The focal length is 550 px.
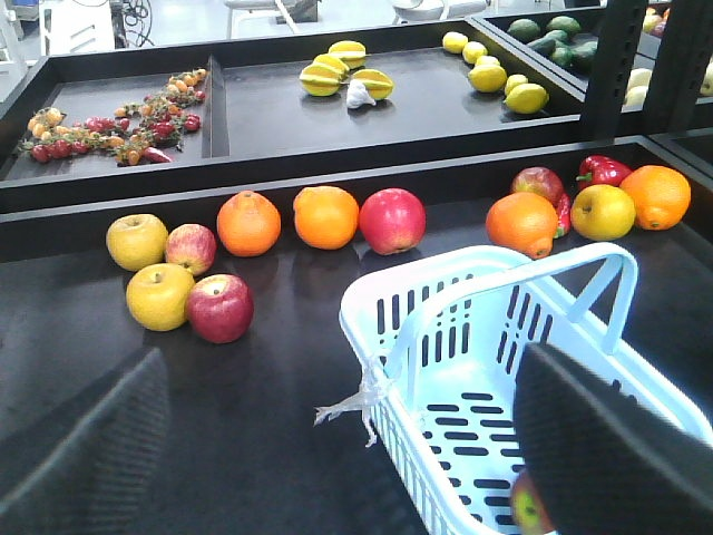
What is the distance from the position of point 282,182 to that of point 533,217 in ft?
1.200

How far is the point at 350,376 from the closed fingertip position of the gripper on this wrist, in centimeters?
50.8

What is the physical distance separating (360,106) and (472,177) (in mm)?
454

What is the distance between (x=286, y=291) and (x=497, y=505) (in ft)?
1.209

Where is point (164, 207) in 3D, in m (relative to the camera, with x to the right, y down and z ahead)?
(-0.267, -0.052, 0.815)

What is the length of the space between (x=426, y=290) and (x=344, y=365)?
0.479 feet

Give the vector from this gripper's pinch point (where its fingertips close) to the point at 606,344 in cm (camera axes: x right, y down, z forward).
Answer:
(20.8, 5.1, 32.4)

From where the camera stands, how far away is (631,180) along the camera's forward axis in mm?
806

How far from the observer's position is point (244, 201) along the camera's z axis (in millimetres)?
768

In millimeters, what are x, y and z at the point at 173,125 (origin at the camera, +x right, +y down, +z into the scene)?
(-359, -245, 1152)

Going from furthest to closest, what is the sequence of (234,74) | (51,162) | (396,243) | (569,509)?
1. (234,74)
2. (51,162)
3. (396,243)
4. (569,509)

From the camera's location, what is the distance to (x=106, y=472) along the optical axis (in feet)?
0.297

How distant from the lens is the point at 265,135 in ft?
3.771

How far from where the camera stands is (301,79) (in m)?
1.301

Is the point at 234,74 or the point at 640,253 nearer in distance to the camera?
the point at 640,253

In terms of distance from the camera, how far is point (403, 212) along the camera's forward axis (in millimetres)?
747

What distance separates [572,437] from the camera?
0.096 meters

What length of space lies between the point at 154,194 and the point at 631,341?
0.720 meters

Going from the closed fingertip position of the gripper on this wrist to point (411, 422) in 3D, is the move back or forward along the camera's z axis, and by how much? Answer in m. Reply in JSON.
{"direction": "forward", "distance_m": 0.269}

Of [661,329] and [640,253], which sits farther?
[640,253]

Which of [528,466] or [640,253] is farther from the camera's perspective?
[640,253]

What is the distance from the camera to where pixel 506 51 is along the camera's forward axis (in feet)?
4.346

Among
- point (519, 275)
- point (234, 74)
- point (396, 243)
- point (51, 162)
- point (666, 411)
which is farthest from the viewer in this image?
point (234, 74)

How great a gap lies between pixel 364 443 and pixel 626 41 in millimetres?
703

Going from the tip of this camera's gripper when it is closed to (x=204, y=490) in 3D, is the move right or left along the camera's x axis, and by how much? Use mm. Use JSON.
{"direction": "left", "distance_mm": 129}

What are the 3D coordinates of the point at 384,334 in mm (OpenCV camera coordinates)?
(39, 92, 555)

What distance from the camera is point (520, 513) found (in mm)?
449
